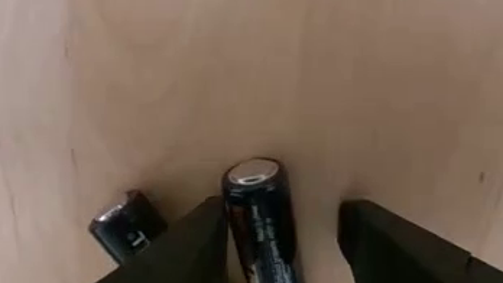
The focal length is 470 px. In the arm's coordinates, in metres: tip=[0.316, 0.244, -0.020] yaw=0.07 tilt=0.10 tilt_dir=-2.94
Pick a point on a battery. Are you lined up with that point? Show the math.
Battery: pixel (265, 249)
Spot straight below the gripper: (298, 217)
Gap right in the picture ≈ -0.006 m
Gap up in the picture ≈ 0.002 m
Picture right, in the arm's axes = (cos(yaw), sin(yaw)) = (cos(0.07), sin(0.07)) = (0.998, 0.070)
Picture up, in the arm's axes = (-sin(yaw), cos(yaw)) = (-0.070, 0.998)
Move = gap right × picture right + gap up × picture up = -0.006 × (0.998, 0.070) + 0.002 × (-0.070, 0.998) = (-0.006, 0.002) m
Target = tip + move = (0.316, 0.244) + (-0.006, 0.002) = (0.310, 0.246) m
Length of the move = √((-0.006)² + 0.002²) = 0.006 m
Lined up (within 0.02 m)? 0.006 < 0.02, so yes
